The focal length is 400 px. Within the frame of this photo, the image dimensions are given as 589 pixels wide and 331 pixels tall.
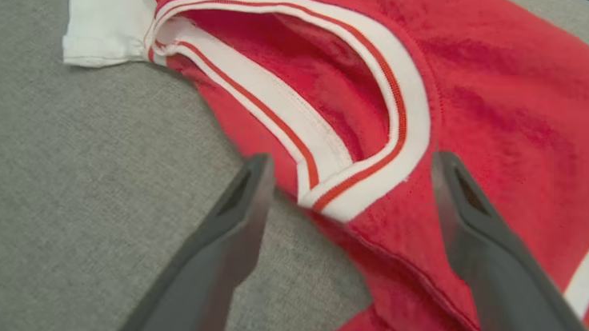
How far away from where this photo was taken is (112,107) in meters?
0.20

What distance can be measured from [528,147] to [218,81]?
13.9cm

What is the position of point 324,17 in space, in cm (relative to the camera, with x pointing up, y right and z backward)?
(6.8, 1.4, -17.7)

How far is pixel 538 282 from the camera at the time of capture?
6.5 centimetres

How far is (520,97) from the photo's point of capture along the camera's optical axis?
0.456ft

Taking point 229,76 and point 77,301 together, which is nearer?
point 77,301

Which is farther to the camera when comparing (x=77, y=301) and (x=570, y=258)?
(x=77, y=301)

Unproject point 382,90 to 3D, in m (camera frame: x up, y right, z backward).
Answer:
(0.032, 0.037, -0.164)

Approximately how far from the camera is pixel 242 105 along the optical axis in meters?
0.19

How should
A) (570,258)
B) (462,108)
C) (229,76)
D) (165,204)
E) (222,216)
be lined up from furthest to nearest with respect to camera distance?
(229,76) → (165,204) → (462,108) → (570,258) → (222,216)

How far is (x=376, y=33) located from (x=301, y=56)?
1.66 inches

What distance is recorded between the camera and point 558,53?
138 millimetres

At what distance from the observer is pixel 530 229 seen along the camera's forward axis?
123mm

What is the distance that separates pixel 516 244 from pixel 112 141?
17.6cm

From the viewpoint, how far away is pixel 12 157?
7.51 inches

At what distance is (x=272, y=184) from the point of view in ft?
0.34

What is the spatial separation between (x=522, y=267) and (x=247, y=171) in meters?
0.06

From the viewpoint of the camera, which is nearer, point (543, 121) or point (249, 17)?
point (543, 121)

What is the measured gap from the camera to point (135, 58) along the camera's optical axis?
21.9 centimetres

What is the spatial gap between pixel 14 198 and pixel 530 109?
214mm

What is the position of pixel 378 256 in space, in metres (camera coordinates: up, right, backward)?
(-0.032, 0.030, -0.142)

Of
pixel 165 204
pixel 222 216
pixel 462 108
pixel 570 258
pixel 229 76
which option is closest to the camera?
pixel 222 216

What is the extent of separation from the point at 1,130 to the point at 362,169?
17.5cm
